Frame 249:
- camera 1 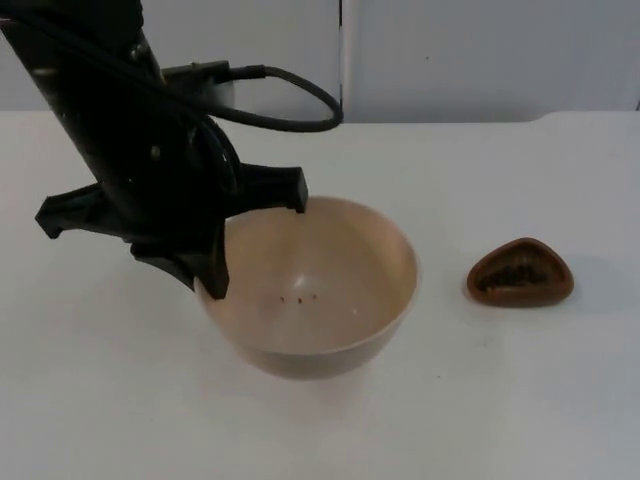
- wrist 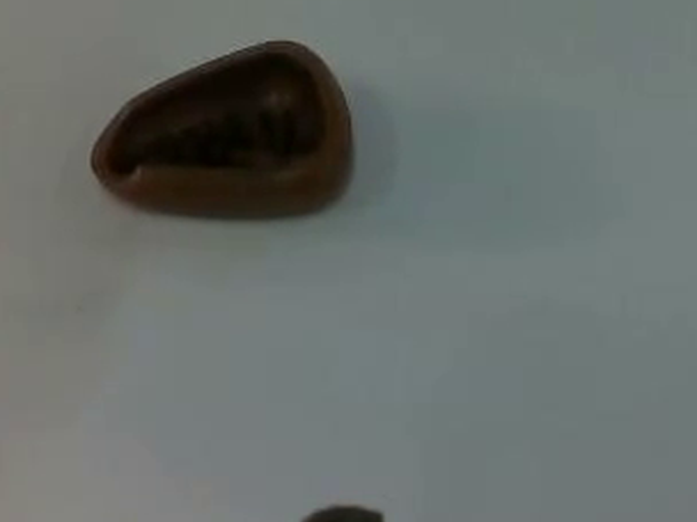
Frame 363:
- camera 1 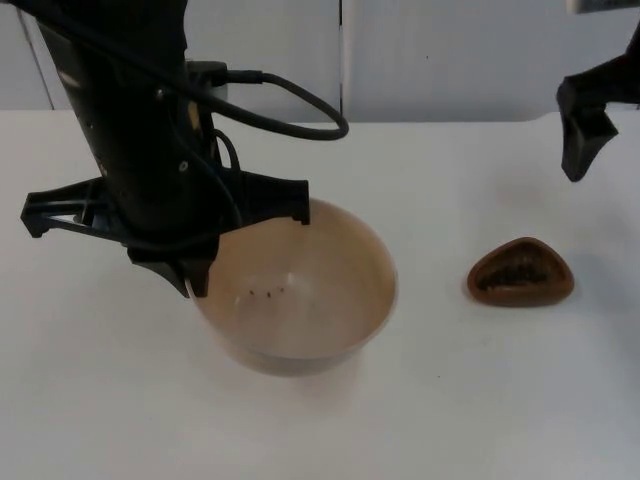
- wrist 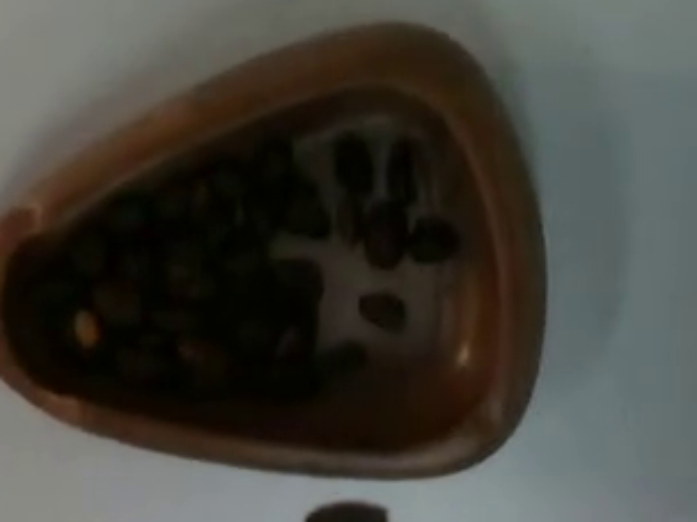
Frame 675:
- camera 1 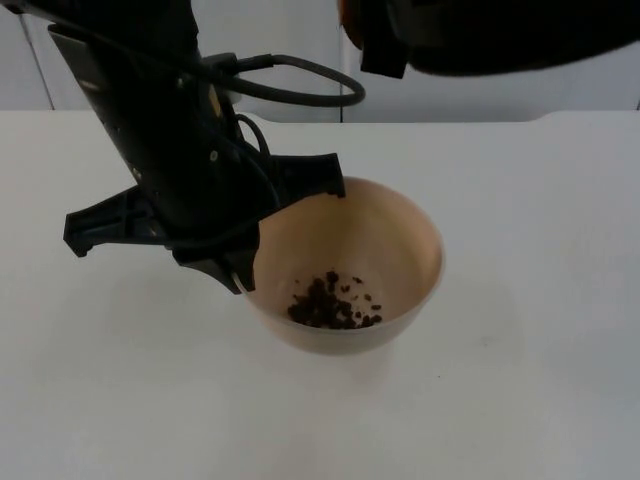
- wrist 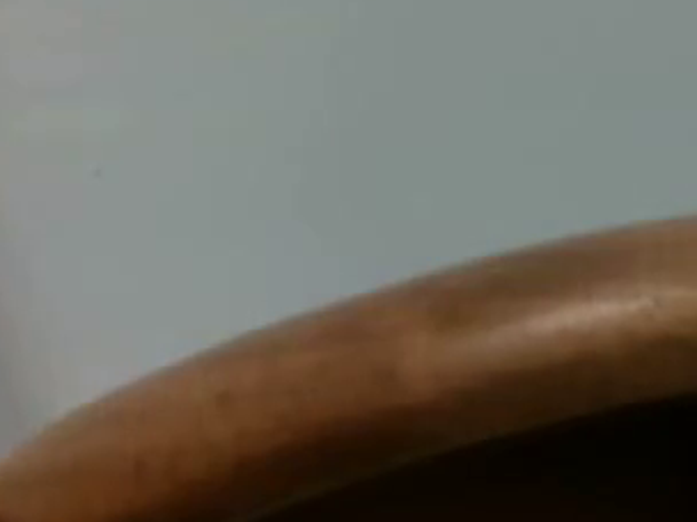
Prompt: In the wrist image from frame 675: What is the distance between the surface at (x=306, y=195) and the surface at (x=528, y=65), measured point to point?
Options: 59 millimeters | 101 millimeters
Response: 101 millimeters

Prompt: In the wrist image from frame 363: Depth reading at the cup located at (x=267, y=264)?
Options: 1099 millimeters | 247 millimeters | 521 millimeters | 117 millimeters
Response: 247 millimeters

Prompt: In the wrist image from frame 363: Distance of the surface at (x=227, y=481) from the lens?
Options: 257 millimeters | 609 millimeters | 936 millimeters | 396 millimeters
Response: 257 millimeters

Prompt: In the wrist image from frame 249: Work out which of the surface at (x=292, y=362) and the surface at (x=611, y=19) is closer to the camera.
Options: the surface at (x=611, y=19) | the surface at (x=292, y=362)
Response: the surface at (x=292, y=362)

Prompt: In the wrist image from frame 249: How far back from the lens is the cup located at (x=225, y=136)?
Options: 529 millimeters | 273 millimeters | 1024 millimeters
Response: 529 millimeters

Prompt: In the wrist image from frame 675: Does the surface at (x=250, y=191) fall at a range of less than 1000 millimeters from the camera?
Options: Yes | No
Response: Yes

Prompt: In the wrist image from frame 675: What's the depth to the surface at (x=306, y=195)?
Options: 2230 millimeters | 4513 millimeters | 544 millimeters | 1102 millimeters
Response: 544 millimeters

